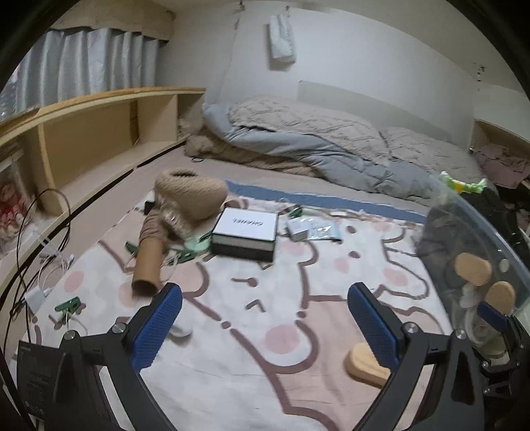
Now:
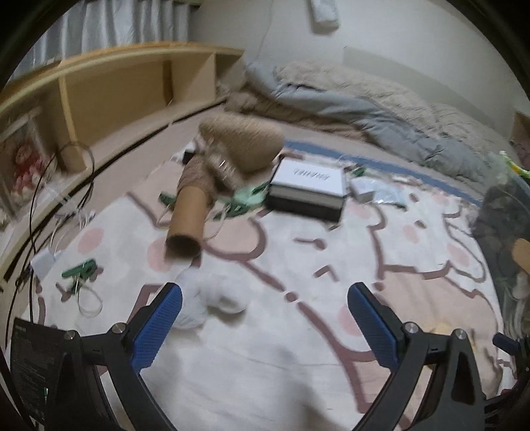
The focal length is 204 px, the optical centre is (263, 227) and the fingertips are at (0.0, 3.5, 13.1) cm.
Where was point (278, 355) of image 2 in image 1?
[216, 367]
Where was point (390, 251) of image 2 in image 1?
[316, 283]
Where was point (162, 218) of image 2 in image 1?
[128, 264]
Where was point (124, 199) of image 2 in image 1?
[97, 246]
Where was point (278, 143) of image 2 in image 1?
[221, 194]
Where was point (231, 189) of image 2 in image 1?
[182, 238]
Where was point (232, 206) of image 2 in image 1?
[182, 253]
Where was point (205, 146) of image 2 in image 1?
[161, 199]
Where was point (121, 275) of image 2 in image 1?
[100, 309]
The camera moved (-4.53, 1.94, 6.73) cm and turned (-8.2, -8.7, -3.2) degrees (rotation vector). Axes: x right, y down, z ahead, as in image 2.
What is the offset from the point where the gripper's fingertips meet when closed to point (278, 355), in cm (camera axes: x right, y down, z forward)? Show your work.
In image 1: (216, 367)
Lens distortion: too large to triangulate
Estimated depth: about 15.2 cm
Right of the camera: about 1.3 cm
Down from the camera: about 11.1 cm
From the fingertips = (right, down, depth) - fingertips = (1.3, 11.1, 15.2) - (0.0, 3.5, 13.1) = (1.3, 7.6, 2.1) cm
Between the fingers? no
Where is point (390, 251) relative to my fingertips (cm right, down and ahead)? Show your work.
In image 1: (316, 283)
Lens distortion: too large to triangulate
Estimated depth: about 24.3 cm
Right of the camera: about 17.7 cm
Down from the camera: about 3.3 cm
From the fingertips = (right, down, depth) - fingertips = (17.7, 3.3, 24.3) - (0.0, 3.5, 13.1) = (17.7, -0.2, 11.2) cm
Between the fingers? no
